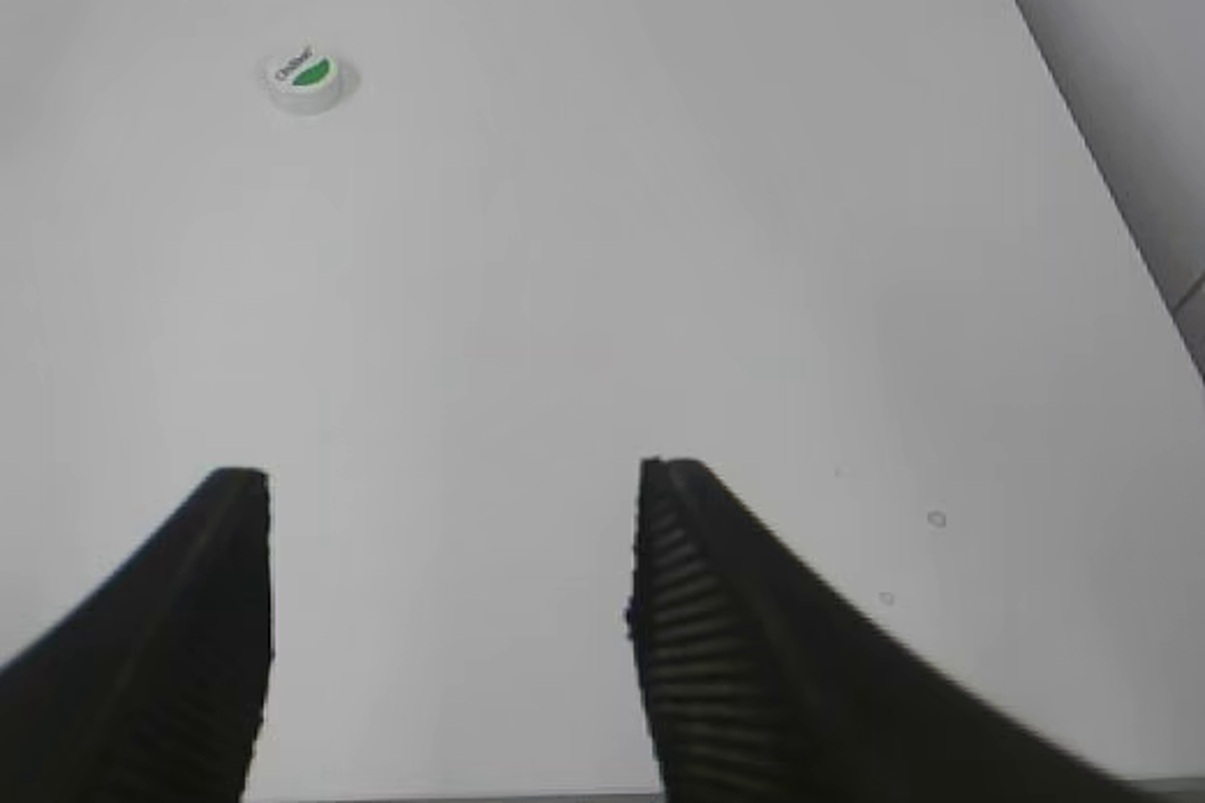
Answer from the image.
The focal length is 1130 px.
the white cap at (304, 79) measured width	3.0 cm
the white cap at (304, 79) depth (from camera)	46.7 cm
